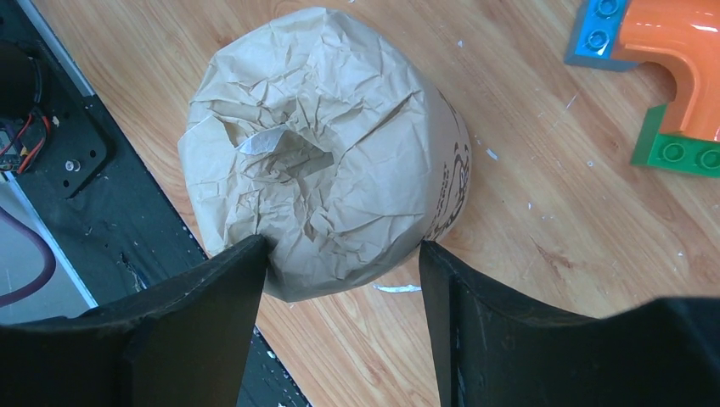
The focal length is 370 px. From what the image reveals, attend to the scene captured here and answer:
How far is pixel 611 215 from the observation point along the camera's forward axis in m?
0.21

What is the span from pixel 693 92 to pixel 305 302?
0.25 m

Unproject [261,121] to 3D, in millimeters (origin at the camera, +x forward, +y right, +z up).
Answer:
(126, -33, 28)

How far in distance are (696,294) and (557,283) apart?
7.0 centimetres

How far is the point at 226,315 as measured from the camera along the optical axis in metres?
0.11

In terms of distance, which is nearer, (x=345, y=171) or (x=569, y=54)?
(x=345, y=171)

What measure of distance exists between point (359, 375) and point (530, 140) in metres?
0.20

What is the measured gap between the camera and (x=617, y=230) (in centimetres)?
20.8

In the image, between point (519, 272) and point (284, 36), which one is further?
point (519, 272)

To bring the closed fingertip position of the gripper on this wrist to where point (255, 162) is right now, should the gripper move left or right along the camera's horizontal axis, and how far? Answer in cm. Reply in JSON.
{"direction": "left", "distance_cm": 2.8}

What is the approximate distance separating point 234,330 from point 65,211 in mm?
295

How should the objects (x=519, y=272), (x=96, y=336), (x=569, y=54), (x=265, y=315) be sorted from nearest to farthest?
(x=96, y=336), (x=569, y=54), (x=519, y=272), (x=265, y=315)

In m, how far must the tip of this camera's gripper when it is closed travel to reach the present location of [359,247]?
0.03

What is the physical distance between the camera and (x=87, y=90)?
0.30 meters

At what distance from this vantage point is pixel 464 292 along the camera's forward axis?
8.7cm

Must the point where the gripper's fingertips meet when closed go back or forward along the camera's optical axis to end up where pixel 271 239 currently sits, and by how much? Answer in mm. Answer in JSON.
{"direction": "back", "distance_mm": 22}

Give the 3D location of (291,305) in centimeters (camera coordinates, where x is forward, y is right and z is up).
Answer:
(26.9, -4.8, -7.7)

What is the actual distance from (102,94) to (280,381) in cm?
27.2

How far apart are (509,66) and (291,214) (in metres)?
0.17

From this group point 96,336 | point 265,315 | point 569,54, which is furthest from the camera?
point 265,315

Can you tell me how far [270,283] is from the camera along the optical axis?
13.7 centimetres

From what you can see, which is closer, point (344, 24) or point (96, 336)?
point (96, 336)

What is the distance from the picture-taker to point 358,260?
0.12m

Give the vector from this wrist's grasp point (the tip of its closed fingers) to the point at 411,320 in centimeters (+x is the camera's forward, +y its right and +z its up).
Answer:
(9.7, 4.3, -6.3)

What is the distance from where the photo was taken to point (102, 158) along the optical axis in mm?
291

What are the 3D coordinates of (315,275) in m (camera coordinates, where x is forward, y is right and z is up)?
(0.125, -0.014, -0.025)

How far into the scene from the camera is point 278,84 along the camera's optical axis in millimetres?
123
